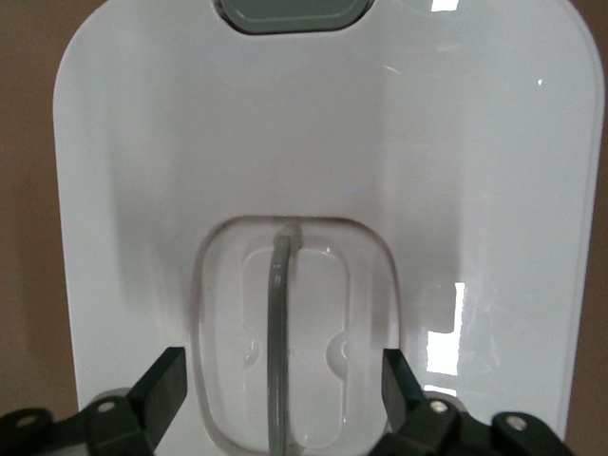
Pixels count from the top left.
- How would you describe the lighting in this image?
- Rather dim, with bright reflections.
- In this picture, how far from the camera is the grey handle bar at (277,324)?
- 6.6 inches.
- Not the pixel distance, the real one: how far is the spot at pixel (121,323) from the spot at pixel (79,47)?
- 5.0 inches.
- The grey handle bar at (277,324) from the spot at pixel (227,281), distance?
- 1.2 inches.
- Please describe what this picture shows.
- A glossy white plastic object with rounded corners, a recessed area crossed by a grey bar and a grey-green part at the top lies on a brown surface, with two black gripper fingers at the lower edge.
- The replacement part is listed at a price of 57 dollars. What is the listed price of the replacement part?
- The replacement part is listed at 57 dollars.
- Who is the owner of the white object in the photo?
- The photo cannot show that.
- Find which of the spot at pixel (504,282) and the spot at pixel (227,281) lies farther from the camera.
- The spot at pixel (227,281).
